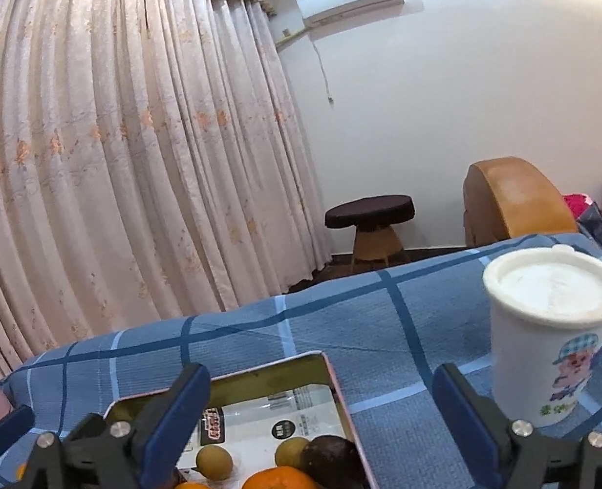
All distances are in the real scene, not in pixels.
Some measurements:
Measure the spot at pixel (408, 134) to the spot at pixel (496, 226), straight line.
1.40 m
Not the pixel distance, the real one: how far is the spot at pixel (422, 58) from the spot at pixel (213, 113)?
1.58 m
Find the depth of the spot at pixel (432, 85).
1.89 m
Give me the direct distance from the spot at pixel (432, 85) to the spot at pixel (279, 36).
1.34 m
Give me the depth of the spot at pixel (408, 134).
2.12 m
